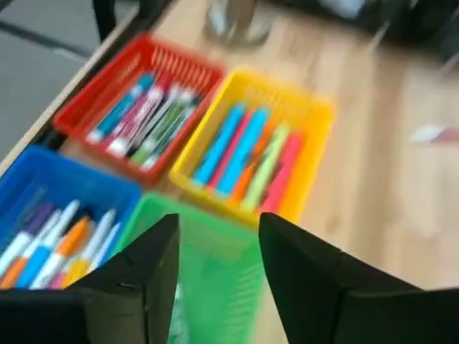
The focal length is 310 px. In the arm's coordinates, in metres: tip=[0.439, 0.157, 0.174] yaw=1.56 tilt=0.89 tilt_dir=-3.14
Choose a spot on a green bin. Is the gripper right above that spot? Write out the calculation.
Green bin: at (221, 277)
Spot straight below the gripper: (210, 308)
Error right in the picture ≈ 0.010 m
Error up in the picture ≈ 0.026 m
Picture right, in the arm's axes = (cos(yaw), sin(yaw)) = (cos(1.56), sin(1.56)) = (0.011, 1.000)
Picture up, in the arm's axes = (-sin(yaw), cos(yaw)) = (-1.000, 0.011)
Move = error right × picture right + error up × picture up = 0.010 × (0.011, 1.000) + 0.026 × (-1.000, 0.011) = (-0.026, 0.010) m
Target = tip + move = (0.439, 0.157) + (-0.026, 0.010) = (0.413, 0.167) m
Length of the move = √((-0.026)² + 0.010²) = 0.028 m
Lined up (within 0.02 m)? 0.028 ≥ 0.02, so no
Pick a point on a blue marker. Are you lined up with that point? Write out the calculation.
Blue marker: at (214, 153)
Spot straight below the gripper: (210, 308)
Error right in the picture ≈ 0.007 m
Error up in the picture ≈ 0.143 m
Picture right, in the arm's axes = (cos(yaw), sin(yaw)) = (cos(1.56), sin(1.56)) = (0.011, 1.000)
Picture up, in the arm's axes = (-sin(yaw), cos(yaw)) = (-1.000, 0.011)
Move = error right × picture right + error up × picture up = 0.007 × (0.011, 1.000) + 0.143 × (-1.000, 0.011) = (-0.143, 0.009) m
Target = tip + move = (0.439, 0.157) + (-0.143, 0.009) = (0.296, 0.166) m
Length of the move = √((-0.143)² + 0.009²) = 0.143 m
Lined up (within 0.02 m)? 0.143 ≥ 0.02, so no
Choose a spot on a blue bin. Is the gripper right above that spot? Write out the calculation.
Blue bin: at (44, 178)
Spot straight below the gripper: (210, 308)
Error right in the picture ≈ -0.156 m
Error up in the picture ≈ 0.109 m
Picture right, in the arm's axes = (cos(yaw), sin(yaw)) = (cos(1.56), sin(1.56)) = (0.011, 1.000)
Picture up, in the arm's axes = (-sin(yaw), cos(yaw)) = (-1.000, 0.011)
Move = error right × picture right + error up × picture up = -0.156 × (0.011, 1.000) + 0.109 × (-1.000, 0.011) = (-0.111, -0.155) m
Target = tip + move = (0.439, 0.157) + (-0.111, -0.155) = (0.328, 0.002) m
Length of the move = √((-0.111)² + (-0.155)²) = 0.191 m
Lined up (within 0.02 m)? 0.191 ≥ 0.02, so no
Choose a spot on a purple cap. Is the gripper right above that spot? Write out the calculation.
Purple cap: at (42, 213)
Spot straight below the gripper: (210, 308)
Error right in the picture ≈ -0.155 m
Error up in the picture ≈ 0.077 m
Picture right, in the arm's axes = (cos(yaw), sin(yaw)) = (cos(1.56), sin(1.56)) = (0.011, 1.000)
Picture up, in the arm's axes = (-sin(yaw), cos(yaw)) = (-1.000, 0.011)
Move = error right × picture right + error up × picture up = -0.155 × (0.011, 1.000) + 0.077 × (-1.000, 0.011) = (-0.079, -0.154) m
Target = tip + move = (0.439, 0.157) + (-0.079, -0.154) = (0.360, 0.003) m
Length of the move = √((-0.079)² + (-0.154)²) = 0.173 m
Lined up (within 0.02 m)? 0.173 ≥ 0.02, so no
